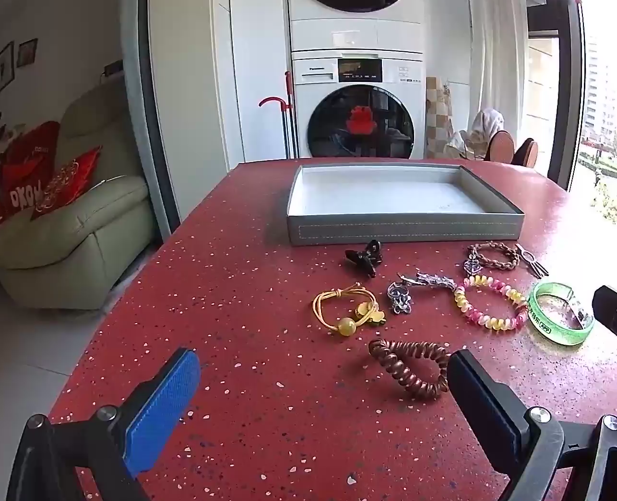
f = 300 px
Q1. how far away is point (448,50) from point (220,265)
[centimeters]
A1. 160.2

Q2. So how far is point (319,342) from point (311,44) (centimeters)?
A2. 129.9

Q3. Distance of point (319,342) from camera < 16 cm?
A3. No.

